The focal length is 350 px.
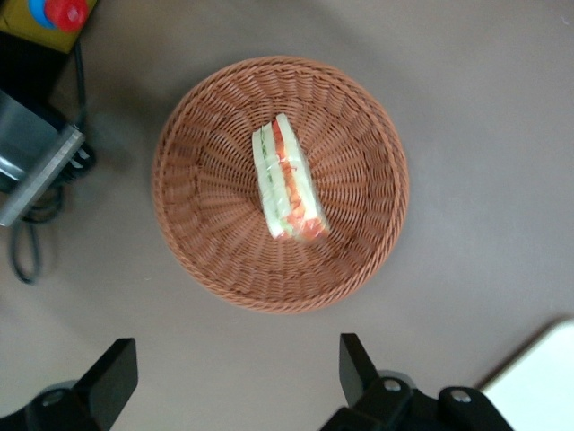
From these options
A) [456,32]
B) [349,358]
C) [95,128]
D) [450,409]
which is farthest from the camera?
[95,128]

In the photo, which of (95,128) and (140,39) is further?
(95,128)

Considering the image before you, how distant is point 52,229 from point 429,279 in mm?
525

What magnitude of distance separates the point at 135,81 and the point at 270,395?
473 millimetres

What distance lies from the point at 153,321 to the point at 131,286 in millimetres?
60

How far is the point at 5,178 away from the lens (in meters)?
0.409

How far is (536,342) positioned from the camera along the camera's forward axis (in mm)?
462

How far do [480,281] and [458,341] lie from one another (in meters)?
0.090

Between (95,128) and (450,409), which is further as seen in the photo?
(95,128)

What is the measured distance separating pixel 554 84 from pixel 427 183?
174 millimetres

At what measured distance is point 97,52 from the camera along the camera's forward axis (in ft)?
1.411

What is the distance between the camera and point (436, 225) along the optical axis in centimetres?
44.1

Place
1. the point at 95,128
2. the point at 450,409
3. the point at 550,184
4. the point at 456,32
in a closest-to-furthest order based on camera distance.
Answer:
1. the point at 450,409
2. the point at 456,32
3. the point at 550,184
4. the point at 95,128

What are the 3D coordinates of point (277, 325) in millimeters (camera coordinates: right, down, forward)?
(-17, 149, 491)

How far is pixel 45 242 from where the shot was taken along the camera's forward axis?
49.5 cm

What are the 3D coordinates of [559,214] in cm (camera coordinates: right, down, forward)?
(33.1, -0.7, 42.5)

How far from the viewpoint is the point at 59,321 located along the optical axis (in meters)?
0.522

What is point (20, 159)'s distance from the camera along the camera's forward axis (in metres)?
0.405

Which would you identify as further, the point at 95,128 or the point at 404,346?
the point at 404,346

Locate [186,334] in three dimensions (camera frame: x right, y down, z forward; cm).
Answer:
(-15.1, 16.7, 50.8)

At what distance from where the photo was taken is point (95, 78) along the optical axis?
437 mm

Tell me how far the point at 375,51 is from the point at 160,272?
400mm

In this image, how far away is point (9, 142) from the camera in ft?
1.291
